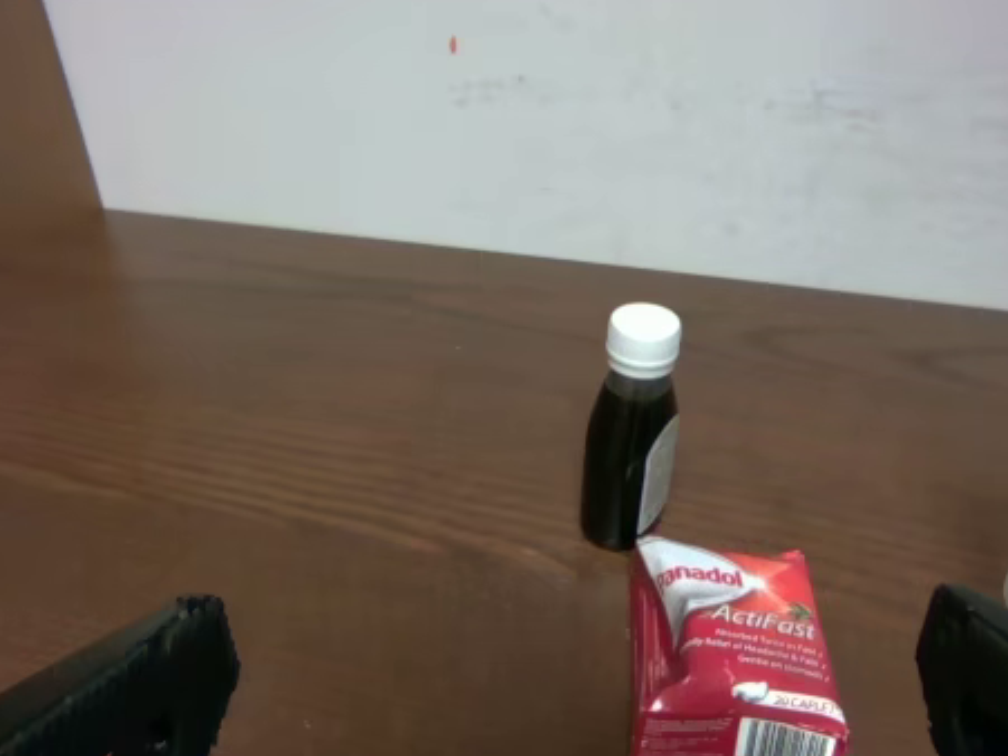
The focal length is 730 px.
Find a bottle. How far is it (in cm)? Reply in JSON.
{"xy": [631, 439], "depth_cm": 31.1}
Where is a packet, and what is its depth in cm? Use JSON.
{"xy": [736, 692], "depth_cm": 23.7}
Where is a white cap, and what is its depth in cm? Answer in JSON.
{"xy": [647, 327], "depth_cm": 29.4}
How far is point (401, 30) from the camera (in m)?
0.56
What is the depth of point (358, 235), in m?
0.66
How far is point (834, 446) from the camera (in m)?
0.42
